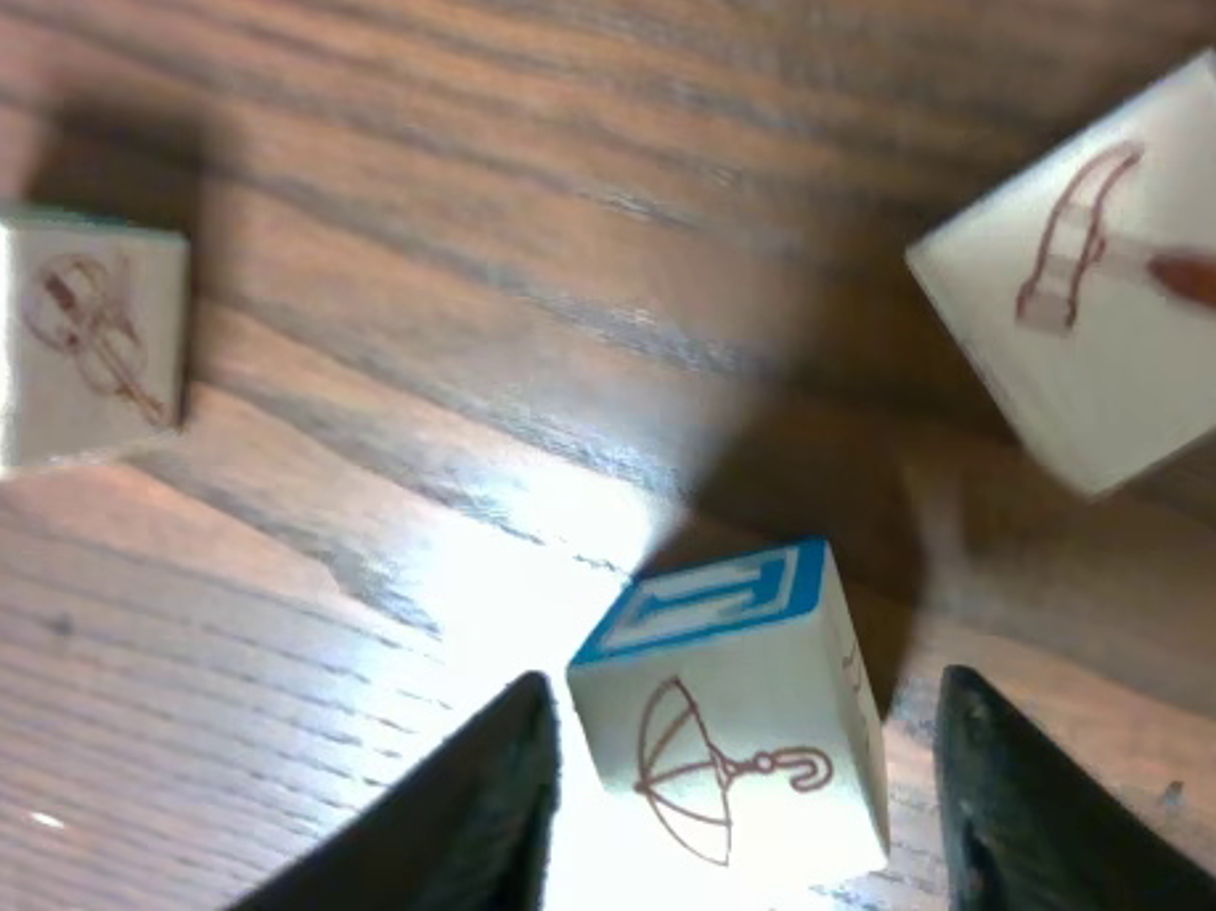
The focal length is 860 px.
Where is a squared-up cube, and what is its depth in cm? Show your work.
Pixel: (38, 289)
Edge pixels: (41, 210), (41, 467)
Span in the image = 467 - 210 = 257 px
Real span ≈ 3.1 cm
Depth = focal length · real span / span in the image = 860 · 3.1 / 257 = 10.4 cm
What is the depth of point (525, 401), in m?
0.122
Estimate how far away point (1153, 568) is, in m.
0.113
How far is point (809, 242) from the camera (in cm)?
11.2
